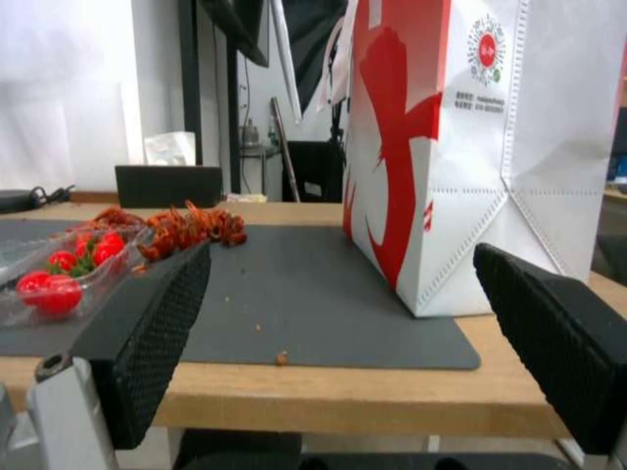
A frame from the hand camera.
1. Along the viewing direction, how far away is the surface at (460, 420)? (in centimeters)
21.7
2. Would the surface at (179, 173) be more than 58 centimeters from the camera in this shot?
Yes
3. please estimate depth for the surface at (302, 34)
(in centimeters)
132.1
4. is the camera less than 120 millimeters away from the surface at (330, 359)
No
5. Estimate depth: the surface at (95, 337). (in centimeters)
7.4
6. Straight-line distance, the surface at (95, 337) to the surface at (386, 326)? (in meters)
0.261
